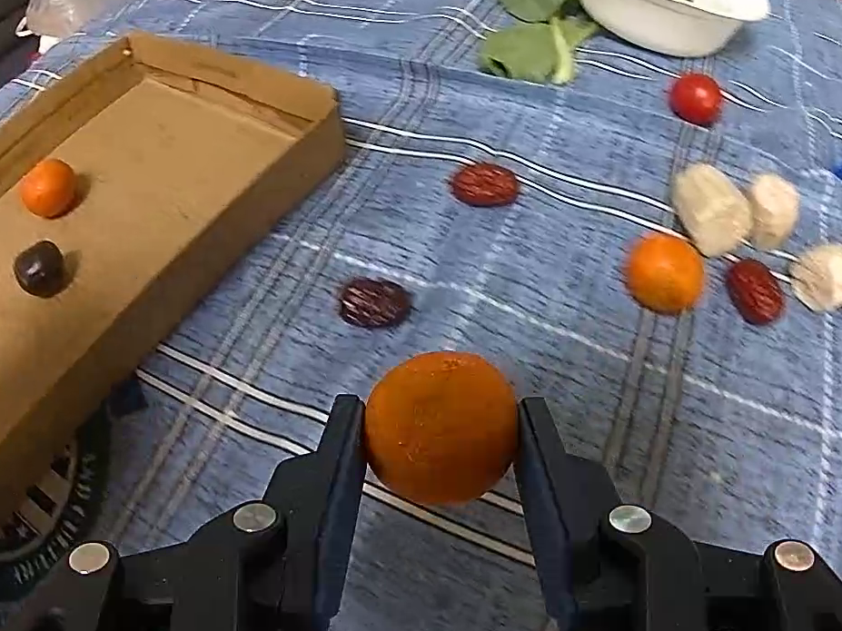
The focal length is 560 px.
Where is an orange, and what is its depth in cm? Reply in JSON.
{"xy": [440, 432], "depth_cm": 10.5}
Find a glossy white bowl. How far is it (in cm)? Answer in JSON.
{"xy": [671, 26], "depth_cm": 30.1}
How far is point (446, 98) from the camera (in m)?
0.306
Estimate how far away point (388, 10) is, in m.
0.382
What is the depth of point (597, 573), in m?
0.070
